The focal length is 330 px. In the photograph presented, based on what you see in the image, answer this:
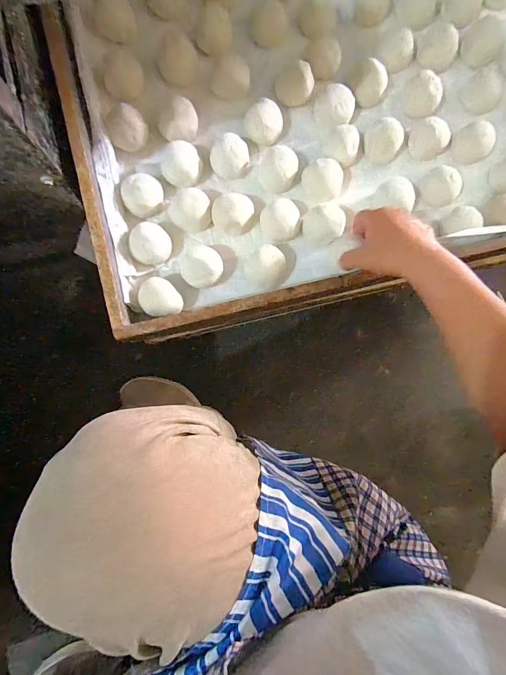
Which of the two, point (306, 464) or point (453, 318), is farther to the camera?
point (306, 464)

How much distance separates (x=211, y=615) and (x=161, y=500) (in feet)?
0.265

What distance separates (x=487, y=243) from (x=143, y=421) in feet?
1.566

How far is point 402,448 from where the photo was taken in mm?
697

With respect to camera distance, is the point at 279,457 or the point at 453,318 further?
the point at 279,457

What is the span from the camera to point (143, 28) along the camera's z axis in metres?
0.470

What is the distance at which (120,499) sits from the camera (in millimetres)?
179

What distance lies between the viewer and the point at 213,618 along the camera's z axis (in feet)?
0.650

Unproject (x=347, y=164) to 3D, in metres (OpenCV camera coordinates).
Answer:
(0.136, -0.249, 0.479)

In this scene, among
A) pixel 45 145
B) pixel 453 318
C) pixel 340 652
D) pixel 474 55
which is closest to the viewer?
pixel 340 652

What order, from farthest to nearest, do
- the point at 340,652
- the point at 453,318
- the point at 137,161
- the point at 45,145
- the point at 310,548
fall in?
1. the point at 137,161
2. the point at 45,145
3. the point at 453,318
4. the point at 310,548
5. the point at 340,652

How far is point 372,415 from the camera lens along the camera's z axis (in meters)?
0.715

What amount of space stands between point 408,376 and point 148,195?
0.598m

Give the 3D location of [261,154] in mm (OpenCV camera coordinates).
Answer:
(12, -265, 483)

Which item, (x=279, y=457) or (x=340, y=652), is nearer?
(x=340, y=652)

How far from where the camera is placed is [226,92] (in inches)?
18.95

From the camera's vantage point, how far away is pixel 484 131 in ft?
1.572

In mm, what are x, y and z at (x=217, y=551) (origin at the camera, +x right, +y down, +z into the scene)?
(-21, 125, 195)

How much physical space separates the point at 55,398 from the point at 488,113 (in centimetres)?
84.5

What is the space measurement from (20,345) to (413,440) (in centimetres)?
76.0

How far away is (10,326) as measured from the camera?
1.755 feet

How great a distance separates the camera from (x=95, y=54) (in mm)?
450

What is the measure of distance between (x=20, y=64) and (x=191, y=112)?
19.4 cm
